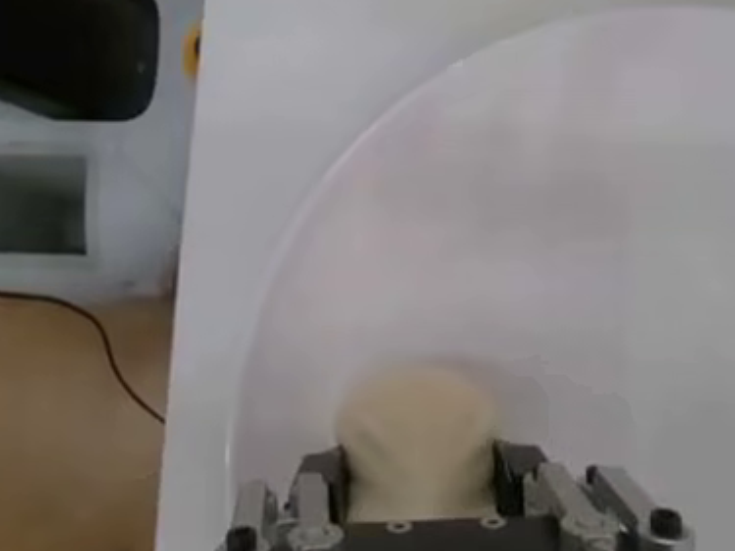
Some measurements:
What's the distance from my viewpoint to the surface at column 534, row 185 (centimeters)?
About 24.2 cm
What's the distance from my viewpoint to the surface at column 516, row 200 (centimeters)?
About 24.2 cm
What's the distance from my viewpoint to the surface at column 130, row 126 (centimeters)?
About 79.6 cm
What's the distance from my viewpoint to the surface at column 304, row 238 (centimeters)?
About 23.2 cm
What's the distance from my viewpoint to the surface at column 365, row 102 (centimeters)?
About 26.4 cm
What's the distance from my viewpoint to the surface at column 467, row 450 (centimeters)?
About 22.3 cm
